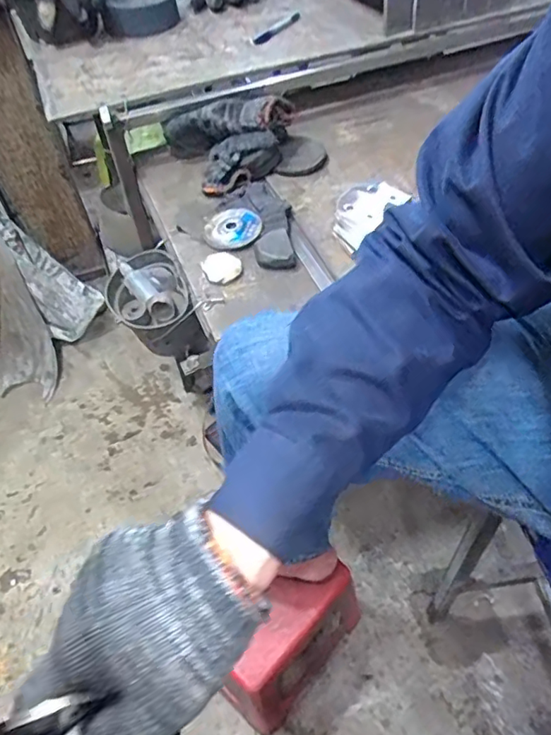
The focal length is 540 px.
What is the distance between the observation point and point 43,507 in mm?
1219

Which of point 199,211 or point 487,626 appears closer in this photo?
point 199,211

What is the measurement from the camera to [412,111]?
0.97m

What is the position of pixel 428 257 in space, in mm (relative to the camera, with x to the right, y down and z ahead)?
(100, -72, 353)

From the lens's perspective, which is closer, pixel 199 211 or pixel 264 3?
pixel 199 211

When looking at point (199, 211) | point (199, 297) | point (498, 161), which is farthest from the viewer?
point (199, 211)

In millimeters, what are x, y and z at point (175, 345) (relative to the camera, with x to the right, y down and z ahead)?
(-145, -32, 784)

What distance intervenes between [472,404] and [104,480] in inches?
40.30

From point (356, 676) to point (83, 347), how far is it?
42.33 inches

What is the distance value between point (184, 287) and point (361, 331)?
422 millimetres

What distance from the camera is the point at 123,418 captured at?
1.36m

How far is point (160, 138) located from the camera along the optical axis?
3.004 feet

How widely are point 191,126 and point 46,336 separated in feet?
2.77

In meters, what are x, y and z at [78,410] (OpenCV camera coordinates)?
(-0.507, 0.112, 1.393)

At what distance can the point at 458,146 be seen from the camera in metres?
0.34

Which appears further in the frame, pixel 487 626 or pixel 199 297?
pixel 487 626

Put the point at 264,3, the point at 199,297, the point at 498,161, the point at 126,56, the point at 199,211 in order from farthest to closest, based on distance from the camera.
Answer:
1. the point at 264,3
2. the point at 126,56
3. the point at 199,211
4. the point at 199,297
5. the point at 498,161

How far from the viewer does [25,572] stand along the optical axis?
3.716ft

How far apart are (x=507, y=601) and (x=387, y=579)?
0.23 m

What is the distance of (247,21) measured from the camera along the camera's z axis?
1.02 metres

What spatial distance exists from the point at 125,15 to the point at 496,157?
0.91 metres

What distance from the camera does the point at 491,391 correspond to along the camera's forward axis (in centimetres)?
42.3

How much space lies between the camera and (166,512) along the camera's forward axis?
120.5 centimetres
